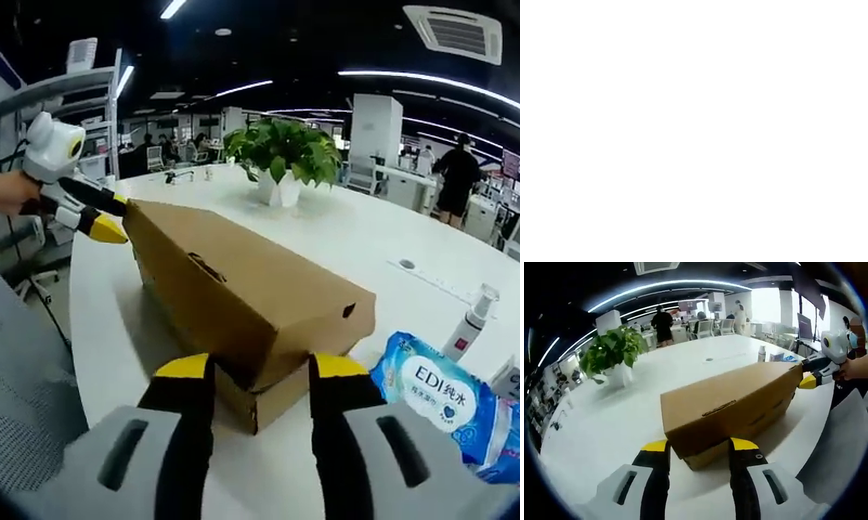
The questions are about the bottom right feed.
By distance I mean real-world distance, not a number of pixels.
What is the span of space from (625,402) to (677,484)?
35.5 cm

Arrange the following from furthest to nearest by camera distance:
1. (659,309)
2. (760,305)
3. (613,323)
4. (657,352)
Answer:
(760,305)
(613,323)
(659,309)
(657,352)

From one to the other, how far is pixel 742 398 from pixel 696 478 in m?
0.174

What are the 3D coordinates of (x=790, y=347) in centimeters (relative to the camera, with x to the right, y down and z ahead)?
(195.0, -92.1, 177.4)

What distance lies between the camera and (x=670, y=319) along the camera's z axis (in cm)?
226.2

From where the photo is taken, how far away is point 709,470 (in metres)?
0.177

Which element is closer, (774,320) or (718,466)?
(718,466)

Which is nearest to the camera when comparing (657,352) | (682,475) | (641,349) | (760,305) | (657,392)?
(682,475)

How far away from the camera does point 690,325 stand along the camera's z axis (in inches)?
111.56

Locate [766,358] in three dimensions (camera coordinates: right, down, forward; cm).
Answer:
(39.3, -19.0, 57.1)

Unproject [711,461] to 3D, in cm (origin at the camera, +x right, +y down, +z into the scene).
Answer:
(2.2, 13.8, 18.8)

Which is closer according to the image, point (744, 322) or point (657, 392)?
point (657, 392)

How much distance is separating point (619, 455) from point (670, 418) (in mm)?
240

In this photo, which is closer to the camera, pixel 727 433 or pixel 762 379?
pixel 727 433

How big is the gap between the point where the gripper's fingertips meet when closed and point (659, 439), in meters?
0.170

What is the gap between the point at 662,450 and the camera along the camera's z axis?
0.086 metres

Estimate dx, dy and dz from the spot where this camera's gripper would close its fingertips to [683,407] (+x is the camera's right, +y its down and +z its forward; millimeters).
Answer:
(-16, -30, 4)

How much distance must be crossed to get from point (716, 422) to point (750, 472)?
0.205 ft

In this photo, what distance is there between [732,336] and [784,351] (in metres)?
0.602

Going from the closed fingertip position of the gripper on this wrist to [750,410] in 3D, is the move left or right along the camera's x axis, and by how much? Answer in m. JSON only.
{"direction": "right", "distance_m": 0.063}

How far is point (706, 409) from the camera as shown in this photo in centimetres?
11.1

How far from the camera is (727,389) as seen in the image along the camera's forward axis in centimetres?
14.5

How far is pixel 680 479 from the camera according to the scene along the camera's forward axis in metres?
0.165

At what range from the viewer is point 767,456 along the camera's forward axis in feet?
0.575

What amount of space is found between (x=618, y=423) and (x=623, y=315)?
6.769 m

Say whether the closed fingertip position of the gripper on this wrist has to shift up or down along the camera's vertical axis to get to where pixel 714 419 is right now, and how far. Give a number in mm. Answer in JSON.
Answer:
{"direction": "up", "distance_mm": 22}

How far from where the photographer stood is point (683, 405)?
5.32 inches
